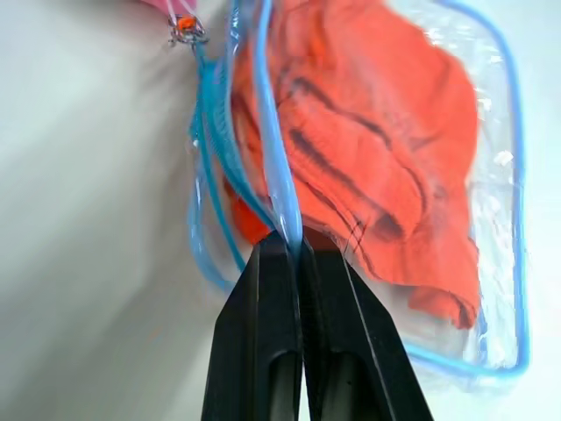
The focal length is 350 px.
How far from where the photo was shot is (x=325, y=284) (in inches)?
2.68

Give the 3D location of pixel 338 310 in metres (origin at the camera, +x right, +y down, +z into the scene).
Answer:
(0.012, 0.019, 0.063)

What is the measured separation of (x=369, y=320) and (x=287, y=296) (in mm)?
16

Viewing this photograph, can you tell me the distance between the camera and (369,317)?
0.064 meters

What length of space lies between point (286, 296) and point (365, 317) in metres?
0.015

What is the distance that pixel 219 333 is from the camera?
0.062 metres

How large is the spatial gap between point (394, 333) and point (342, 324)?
1.0cm

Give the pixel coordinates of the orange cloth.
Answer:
[351, 157]

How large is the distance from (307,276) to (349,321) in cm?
1.4

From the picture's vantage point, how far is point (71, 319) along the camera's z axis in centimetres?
13.6

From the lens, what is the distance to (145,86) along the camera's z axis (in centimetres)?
18.8

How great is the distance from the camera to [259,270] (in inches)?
2.78

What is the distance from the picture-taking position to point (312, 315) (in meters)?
0.067

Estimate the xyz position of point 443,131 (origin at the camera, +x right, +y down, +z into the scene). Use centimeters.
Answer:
(9.3, -4.3, 18.9)

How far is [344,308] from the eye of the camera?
0.064 m
